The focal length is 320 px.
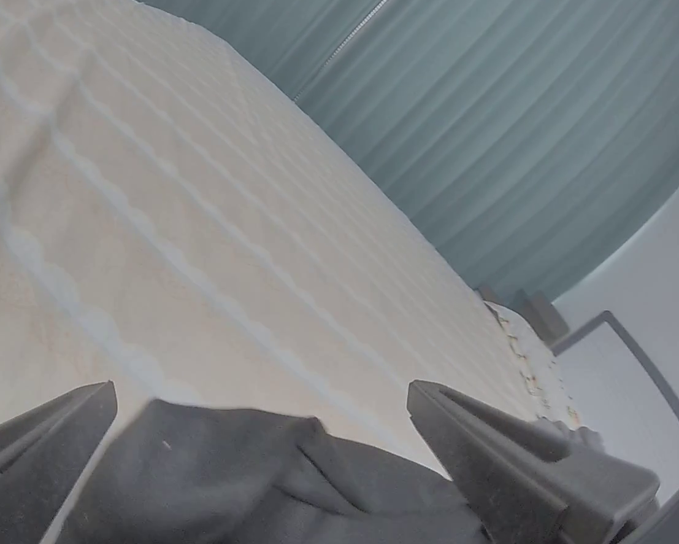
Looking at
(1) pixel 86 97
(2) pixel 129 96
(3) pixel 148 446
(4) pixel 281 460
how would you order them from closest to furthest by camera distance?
(3) pixel 148 446, (4) pixel 281 460, (1) pixel 86 97, (2) pixel 129 96

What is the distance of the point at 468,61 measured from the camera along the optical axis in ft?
3.895

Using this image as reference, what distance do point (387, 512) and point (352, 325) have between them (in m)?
0.175

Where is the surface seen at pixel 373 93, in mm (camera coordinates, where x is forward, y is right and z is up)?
(1283, 177, 769)

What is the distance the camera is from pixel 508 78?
1206 millimetres

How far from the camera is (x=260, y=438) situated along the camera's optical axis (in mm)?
134

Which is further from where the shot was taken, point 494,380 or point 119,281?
point 494,380

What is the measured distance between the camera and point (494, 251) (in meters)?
1.591

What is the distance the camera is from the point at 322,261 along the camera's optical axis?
14.46 inches

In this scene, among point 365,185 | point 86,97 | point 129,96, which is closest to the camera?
point 86,97

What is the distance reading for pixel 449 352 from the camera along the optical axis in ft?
1.788

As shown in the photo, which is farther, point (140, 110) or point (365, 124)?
point (365, 124)

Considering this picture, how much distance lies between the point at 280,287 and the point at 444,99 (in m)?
1.360

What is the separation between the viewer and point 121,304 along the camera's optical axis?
0.458 feet

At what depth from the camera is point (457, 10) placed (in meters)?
1.086

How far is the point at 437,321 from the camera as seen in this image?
0.604 meters

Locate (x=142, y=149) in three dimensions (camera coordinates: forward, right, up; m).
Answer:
(0.222, -0.165, 0.104)

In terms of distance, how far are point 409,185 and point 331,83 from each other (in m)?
0.584

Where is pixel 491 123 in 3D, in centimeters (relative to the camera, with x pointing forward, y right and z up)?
(130.5, 70.5, 62.8)

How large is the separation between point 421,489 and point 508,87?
1539 millimetres

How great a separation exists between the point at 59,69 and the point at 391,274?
21.30 inches

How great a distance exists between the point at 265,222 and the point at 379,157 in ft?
4.008

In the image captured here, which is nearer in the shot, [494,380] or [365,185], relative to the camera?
[494,380]
